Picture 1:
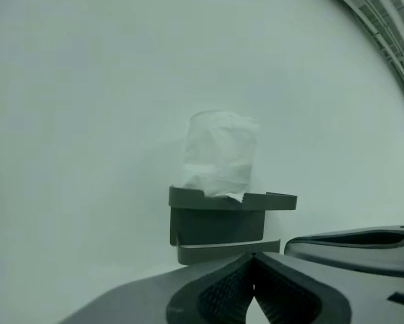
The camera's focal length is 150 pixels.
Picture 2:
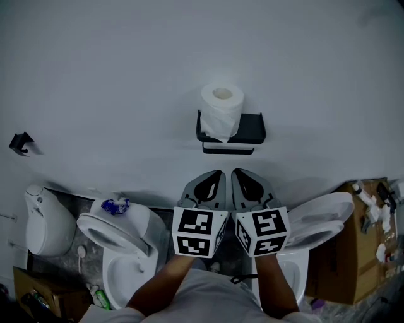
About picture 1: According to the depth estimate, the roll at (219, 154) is 15.8 cm from the camera.
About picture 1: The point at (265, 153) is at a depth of 27.9 cm.
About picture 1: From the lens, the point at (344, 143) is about 33.4 cm away.
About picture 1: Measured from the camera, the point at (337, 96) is 35.3 cm away.
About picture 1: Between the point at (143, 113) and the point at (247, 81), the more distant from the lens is the point at (247, 81).
